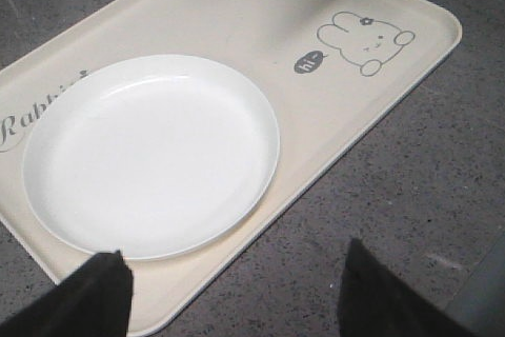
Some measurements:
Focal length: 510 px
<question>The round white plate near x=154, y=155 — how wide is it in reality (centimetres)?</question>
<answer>I'd say 18.2 centimetres.</answer>
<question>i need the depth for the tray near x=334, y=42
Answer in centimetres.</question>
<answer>44.6 centimetres or so.</answer>
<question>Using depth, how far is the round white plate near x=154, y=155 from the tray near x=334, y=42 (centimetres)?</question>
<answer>Looks like 18.6 centimetres.</answer>
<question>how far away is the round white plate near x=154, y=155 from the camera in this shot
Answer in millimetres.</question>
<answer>I'd say 384 millimetres.</answer>
